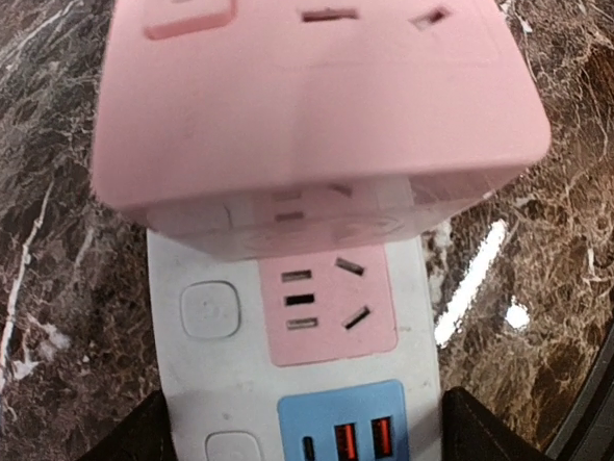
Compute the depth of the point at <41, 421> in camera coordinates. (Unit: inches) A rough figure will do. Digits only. 4
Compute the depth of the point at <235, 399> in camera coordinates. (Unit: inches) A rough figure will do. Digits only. 3
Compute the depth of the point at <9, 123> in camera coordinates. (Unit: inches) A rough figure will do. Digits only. 6
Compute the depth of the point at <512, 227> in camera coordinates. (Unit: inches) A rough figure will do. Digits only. 5
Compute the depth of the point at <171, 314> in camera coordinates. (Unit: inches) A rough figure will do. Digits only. 3
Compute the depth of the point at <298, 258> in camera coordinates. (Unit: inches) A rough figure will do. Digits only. 4
